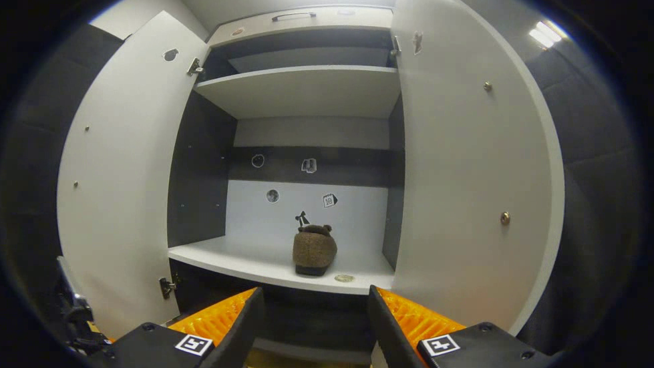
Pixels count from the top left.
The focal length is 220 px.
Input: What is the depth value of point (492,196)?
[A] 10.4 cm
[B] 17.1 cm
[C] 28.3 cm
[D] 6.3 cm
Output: A
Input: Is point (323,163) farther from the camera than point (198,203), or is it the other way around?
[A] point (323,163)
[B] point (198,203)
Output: A
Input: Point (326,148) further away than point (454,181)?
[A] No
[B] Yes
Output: B
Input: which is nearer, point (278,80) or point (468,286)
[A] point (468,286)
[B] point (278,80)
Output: A
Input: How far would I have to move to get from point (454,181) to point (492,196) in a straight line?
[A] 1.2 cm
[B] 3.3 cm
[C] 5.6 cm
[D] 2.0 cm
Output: C
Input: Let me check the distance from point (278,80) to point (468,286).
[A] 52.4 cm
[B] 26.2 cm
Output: A
